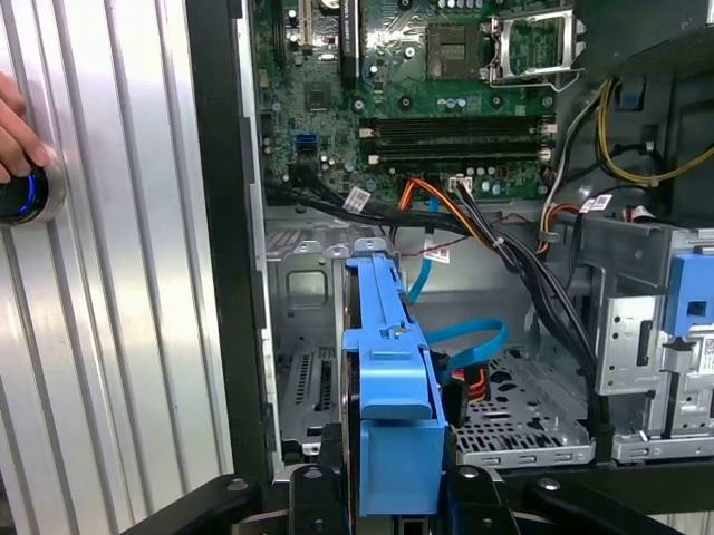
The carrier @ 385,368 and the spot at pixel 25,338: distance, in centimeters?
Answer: 43.3 centimeters.
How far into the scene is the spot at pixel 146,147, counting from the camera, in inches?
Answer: 14.9 inches.
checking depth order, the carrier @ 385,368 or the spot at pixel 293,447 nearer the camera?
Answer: The carrier @ 385,368.
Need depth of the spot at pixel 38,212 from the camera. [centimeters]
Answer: 36.4 centimeters.
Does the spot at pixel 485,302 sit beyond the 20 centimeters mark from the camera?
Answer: Yes.
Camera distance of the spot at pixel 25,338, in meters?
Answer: 0.406 meters.
